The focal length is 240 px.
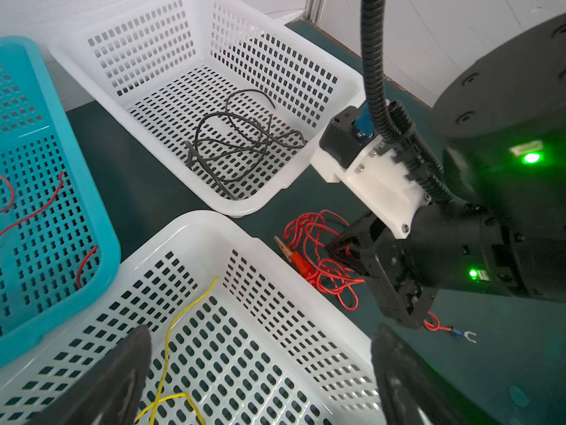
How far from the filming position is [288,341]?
0.237 metres

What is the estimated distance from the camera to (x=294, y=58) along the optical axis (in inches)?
13.79

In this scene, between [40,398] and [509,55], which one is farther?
[40,398]

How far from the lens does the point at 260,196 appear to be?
0.221m

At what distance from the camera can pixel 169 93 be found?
1.276 feet

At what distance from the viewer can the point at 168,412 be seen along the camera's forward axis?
0.219 metres

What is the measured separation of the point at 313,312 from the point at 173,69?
440 millimetres

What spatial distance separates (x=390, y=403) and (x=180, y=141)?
0.368 metres

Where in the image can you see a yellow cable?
(176, 318)

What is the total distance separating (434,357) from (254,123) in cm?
37.6

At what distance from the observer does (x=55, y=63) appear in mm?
312

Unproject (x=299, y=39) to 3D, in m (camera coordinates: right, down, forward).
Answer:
(0.022, -0.231, 0.336)

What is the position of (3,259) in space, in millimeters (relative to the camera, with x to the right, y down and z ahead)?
(-319, 51, 241)

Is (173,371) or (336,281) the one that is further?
(336,281)

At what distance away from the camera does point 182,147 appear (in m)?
0.348

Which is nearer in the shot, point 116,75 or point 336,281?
point 336,281

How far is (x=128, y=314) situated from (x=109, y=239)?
6.3 centimetres

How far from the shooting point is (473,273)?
14.8 cm
